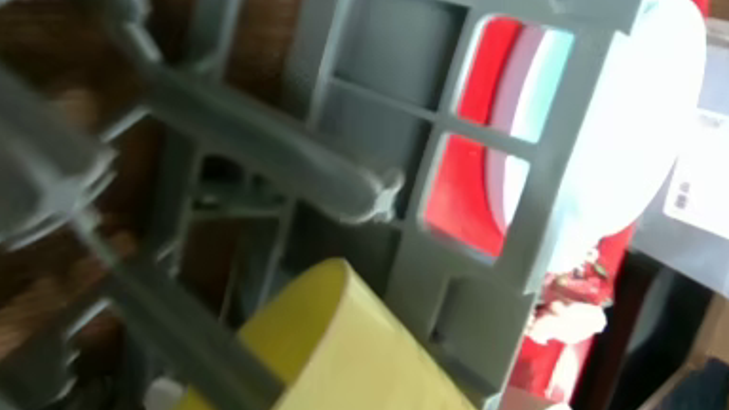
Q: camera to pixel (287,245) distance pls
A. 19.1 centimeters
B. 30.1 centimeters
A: A.
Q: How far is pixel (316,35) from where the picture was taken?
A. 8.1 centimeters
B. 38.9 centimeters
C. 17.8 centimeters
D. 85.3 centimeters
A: C.
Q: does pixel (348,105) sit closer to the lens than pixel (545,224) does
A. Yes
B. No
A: B.
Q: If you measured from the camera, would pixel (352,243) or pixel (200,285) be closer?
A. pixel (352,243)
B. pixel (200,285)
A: A.
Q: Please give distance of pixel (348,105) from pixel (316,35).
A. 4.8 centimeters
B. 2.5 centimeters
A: B.
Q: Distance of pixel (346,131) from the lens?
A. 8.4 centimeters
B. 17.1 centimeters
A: B.
